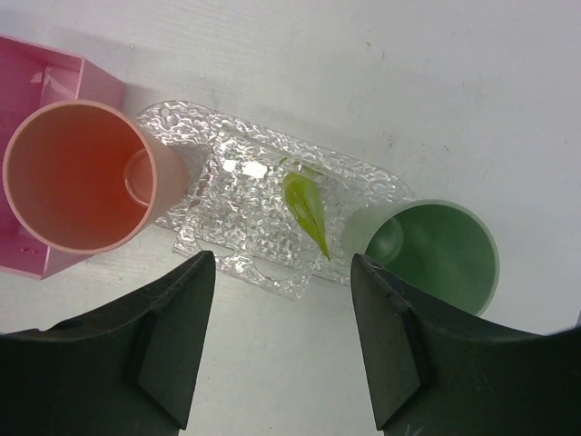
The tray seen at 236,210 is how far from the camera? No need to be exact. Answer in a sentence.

The tray seen at 236,210 sits about 33 cm away.

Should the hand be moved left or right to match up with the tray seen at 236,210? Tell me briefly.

left

